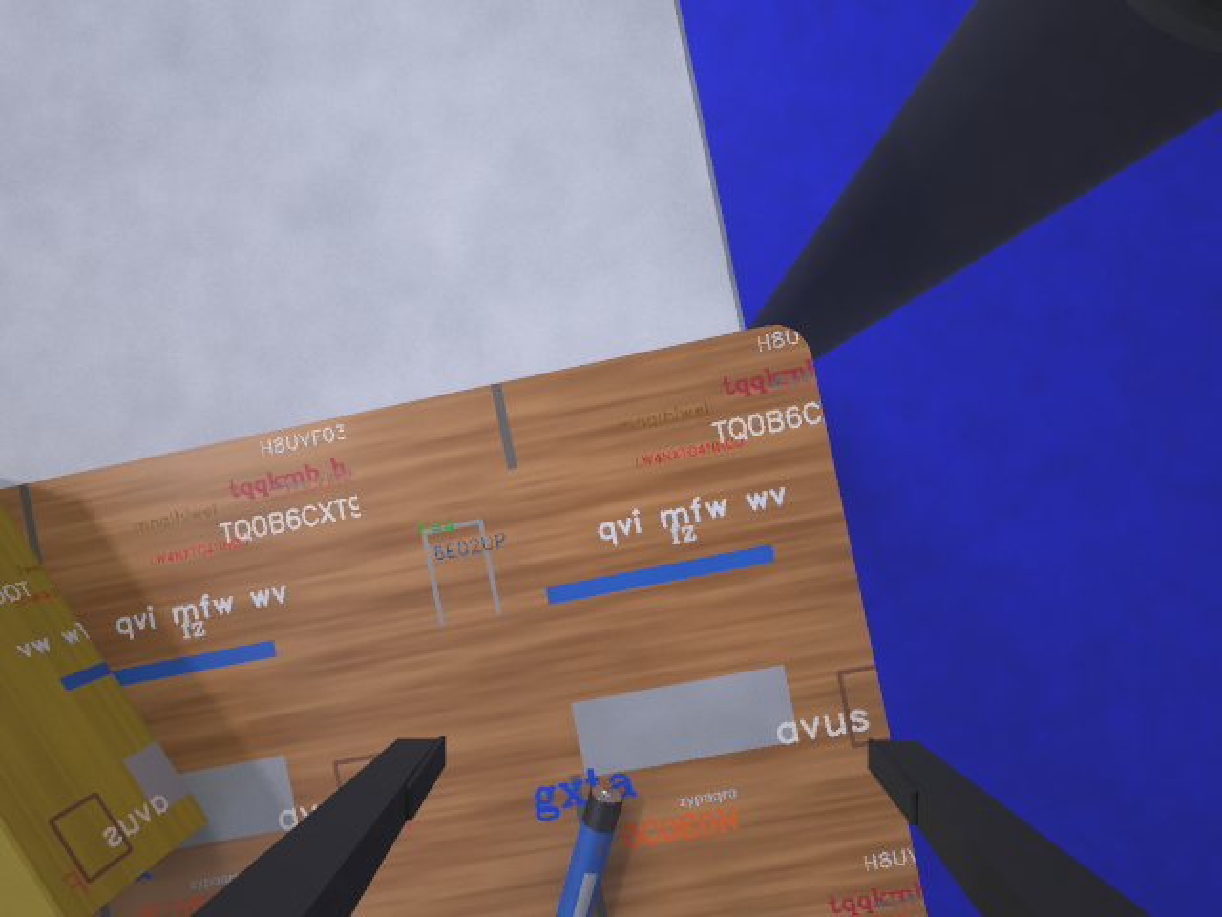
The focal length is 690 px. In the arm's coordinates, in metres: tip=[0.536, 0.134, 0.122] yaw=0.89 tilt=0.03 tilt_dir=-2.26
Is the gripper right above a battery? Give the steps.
Battery: pixel (590, 853)
Going straight down, the gripper lands at: (655, 618)
Offset right in the picture ≈ -0.020 m
Offset up in the picture ≈ -0.066 m
Picture right, in the arm's axes = (cos(yaw), sin(yaw)) = (cos(0.89), sin(0.89)) = (0.629, 0.777)
Picture up, in the arm's axes = (-sin(yaw), cos(yaw)) = (-0.777, 0.629)
Move = offset right × picture right + offset up × picture up = -0.020 × (0.629, 0.777) + (-0.066) × (-0.777, 0.629) = (0.039, -0.057) m
Goal = tip + move = (0.536, 0.134) + (0.039, -0.057) = (0.575, 0.077) m
Distance to move = √(0.039² + (-0.057)²) = 0.069 m
Lined up (within 0.02 m)? 0.069 ≥ 0.02, so no
